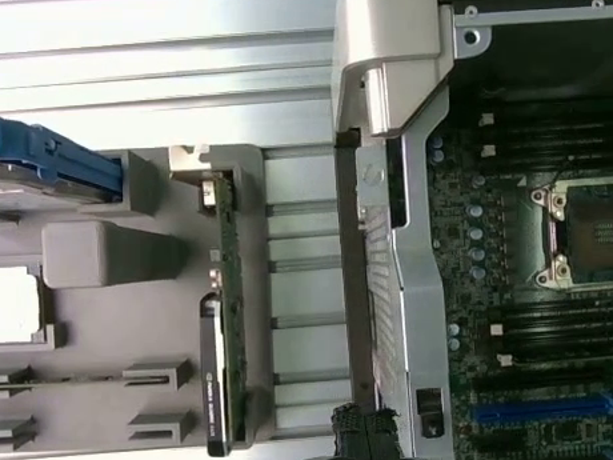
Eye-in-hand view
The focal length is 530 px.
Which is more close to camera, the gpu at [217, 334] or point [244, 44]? the gpu at [217, 334]
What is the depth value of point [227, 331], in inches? 11.4 in
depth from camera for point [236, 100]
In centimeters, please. 37.9 cm
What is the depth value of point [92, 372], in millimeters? 367 mm
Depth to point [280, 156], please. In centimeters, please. 37.6 cm
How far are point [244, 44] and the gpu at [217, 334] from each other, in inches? 8.2 in
